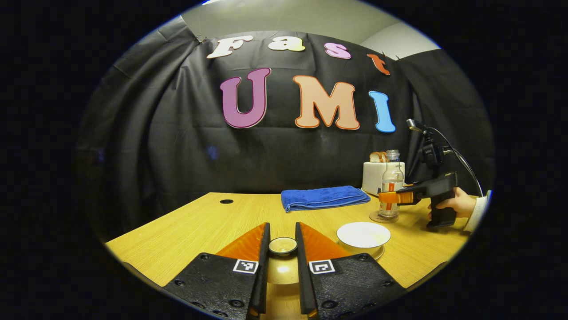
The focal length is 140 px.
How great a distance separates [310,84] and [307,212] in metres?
0.64

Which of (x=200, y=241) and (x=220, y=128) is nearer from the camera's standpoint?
(x=200, y=241)

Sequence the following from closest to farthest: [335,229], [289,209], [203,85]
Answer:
1. [335,229]
2. [289,209]
3. [203,85]

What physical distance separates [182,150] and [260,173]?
0.41 metres

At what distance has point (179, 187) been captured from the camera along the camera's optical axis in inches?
22.35

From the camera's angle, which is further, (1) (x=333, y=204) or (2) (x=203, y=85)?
(2) (x=203, y=85)

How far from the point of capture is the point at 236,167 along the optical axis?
24.72 inches

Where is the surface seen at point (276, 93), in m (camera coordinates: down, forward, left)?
(-0.370, 0.597, 0.031)

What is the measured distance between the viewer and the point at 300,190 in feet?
1.95

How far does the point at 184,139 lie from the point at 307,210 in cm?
64.7

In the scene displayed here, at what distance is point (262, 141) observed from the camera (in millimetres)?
621

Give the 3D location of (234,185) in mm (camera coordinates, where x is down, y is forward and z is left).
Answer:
(122, 634, 226)

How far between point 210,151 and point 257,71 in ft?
1.54

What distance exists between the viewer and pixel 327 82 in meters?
0.61

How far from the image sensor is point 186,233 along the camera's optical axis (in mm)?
224

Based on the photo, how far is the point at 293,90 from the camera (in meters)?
0.60

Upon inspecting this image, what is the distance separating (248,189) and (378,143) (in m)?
0.72

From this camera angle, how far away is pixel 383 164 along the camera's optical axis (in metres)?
0.45

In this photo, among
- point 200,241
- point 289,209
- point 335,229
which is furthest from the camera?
point 289,209

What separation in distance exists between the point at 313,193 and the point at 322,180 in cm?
10.8

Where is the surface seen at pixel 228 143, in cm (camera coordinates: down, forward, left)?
(-9.9, 61.6, 25.0)

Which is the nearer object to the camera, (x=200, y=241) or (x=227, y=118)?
(x=200, y=241)

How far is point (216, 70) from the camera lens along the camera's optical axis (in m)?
0.57
